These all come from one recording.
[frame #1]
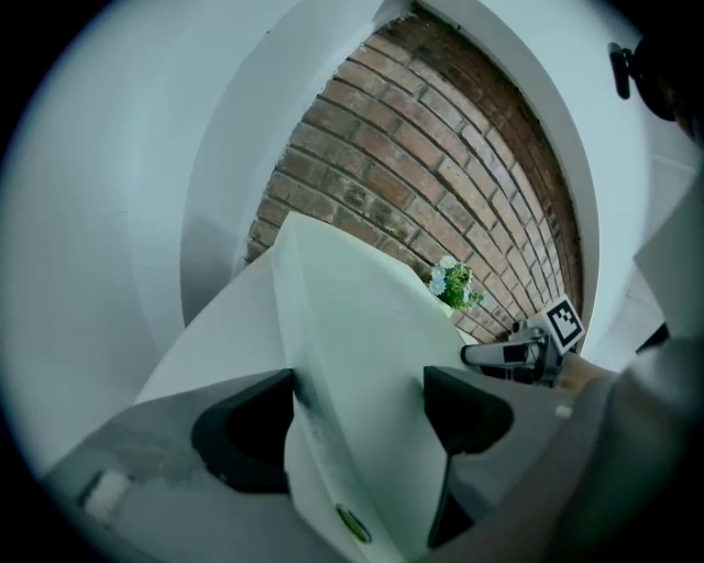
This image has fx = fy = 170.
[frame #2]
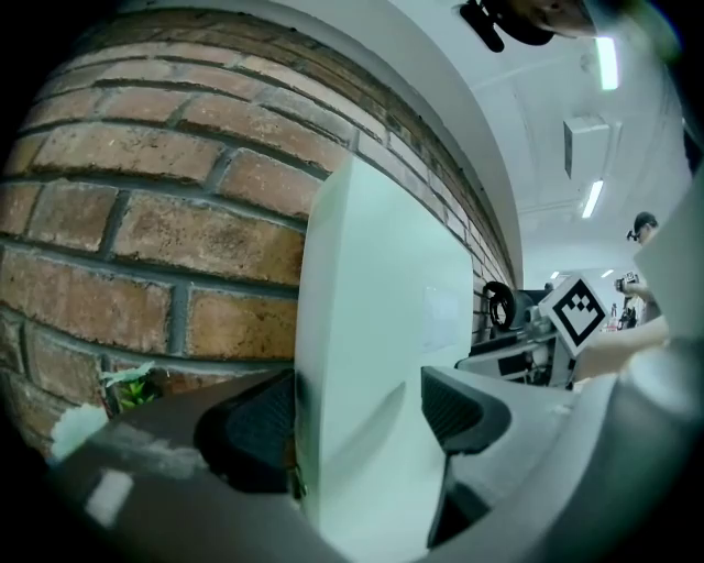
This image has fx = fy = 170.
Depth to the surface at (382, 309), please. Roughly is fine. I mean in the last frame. 79 millimeters
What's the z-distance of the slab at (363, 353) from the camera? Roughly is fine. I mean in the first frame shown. 89 millimeters
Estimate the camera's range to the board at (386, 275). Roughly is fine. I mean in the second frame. 82 millimeters
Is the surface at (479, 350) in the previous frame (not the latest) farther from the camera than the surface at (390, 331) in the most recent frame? Yes
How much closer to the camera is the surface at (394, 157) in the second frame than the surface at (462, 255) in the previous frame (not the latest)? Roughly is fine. 199 millimeters
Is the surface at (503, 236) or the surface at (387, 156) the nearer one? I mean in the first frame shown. The surface at (387, 156)
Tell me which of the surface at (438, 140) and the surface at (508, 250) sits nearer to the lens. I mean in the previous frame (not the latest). The surface at (438, 140)
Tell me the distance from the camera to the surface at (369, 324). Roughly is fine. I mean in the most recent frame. 73 millimeters
